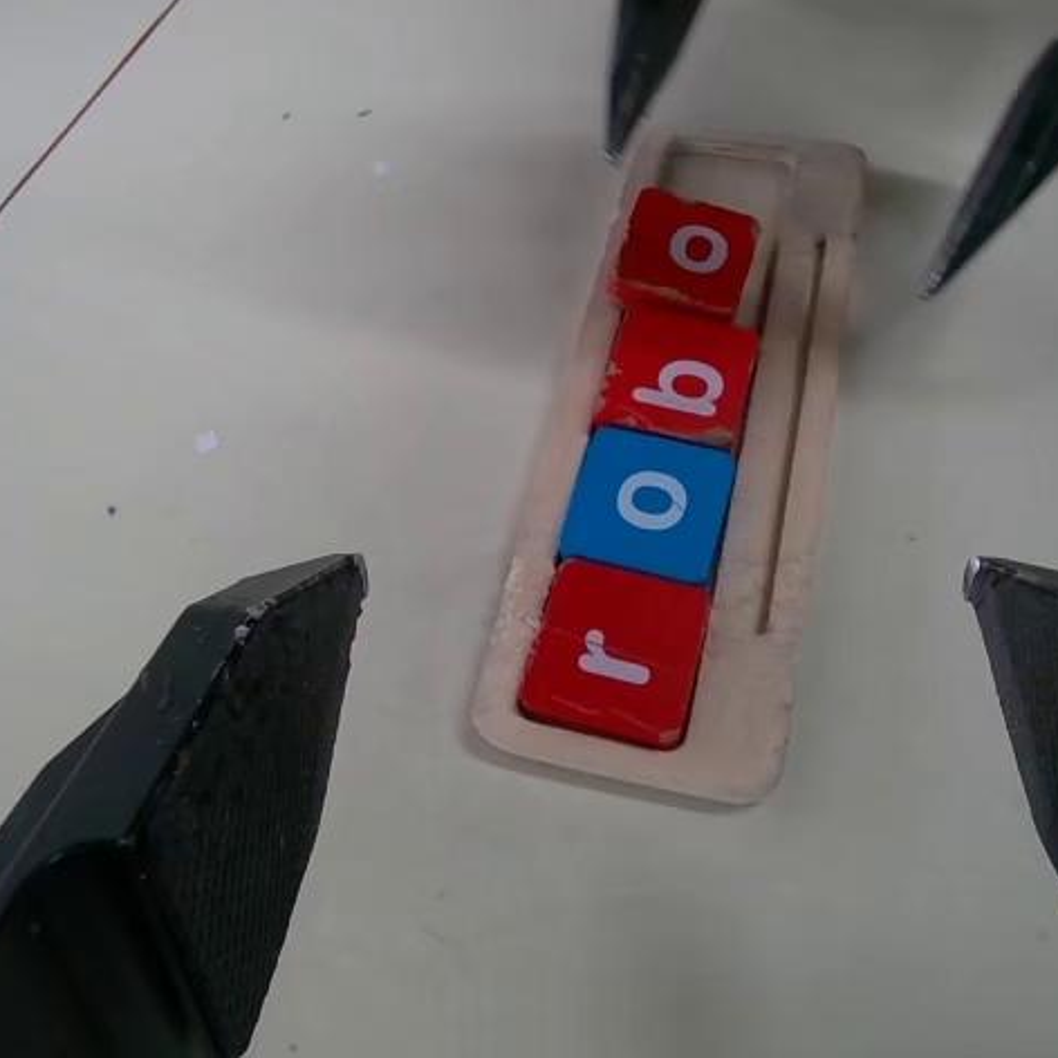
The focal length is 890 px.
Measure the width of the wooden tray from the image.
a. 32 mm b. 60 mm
b
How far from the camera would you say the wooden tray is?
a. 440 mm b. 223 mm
b
